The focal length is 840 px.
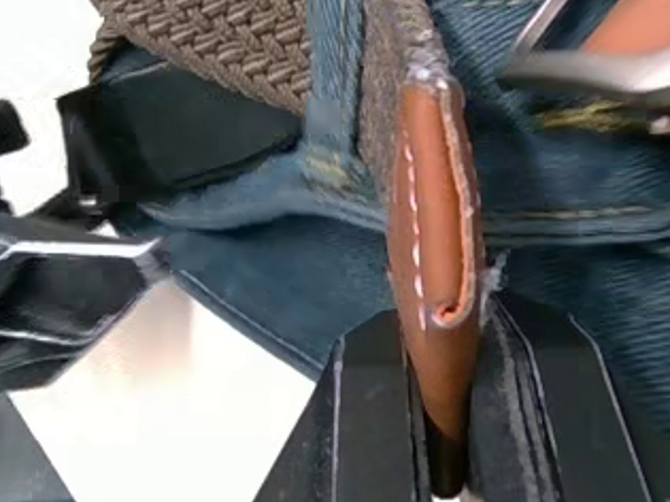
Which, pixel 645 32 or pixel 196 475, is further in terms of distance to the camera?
pixel 196 475

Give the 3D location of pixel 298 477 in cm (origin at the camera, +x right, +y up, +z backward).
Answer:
(-0.3, -1.8, -6.8)

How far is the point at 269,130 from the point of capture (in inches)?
6.44

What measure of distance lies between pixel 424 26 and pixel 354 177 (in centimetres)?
3.1

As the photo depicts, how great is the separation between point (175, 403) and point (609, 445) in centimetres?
15.5

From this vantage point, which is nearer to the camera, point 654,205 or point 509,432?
point 509,432

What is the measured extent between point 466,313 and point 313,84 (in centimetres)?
7.4

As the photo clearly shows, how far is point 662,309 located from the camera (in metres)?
0.092

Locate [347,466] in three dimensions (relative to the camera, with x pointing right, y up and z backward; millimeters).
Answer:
(1, -17, -66)

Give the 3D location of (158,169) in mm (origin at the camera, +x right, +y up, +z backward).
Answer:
(-38, 18, -183)

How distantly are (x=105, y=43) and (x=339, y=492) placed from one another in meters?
0.154

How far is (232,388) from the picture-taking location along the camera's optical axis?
184 mm

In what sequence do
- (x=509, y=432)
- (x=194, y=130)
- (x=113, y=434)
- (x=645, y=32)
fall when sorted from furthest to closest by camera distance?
1. (x=113, y=434)
2. (x=194, y=130)
3. (x=645, y=32)
4. (x=509, y=432)

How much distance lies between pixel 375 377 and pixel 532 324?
0.057 ft

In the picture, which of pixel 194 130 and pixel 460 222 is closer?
pixel 460 222

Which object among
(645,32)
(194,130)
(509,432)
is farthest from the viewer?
(194,130)

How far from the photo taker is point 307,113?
14.2 cm

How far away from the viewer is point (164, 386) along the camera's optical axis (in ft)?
0.701

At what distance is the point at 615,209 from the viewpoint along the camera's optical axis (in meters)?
0.096

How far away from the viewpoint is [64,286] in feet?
0.494

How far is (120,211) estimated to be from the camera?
0.193 meters

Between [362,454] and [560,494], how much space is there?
0.016 m

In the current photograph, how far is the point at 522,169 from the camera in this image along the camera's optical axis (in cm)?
10.8
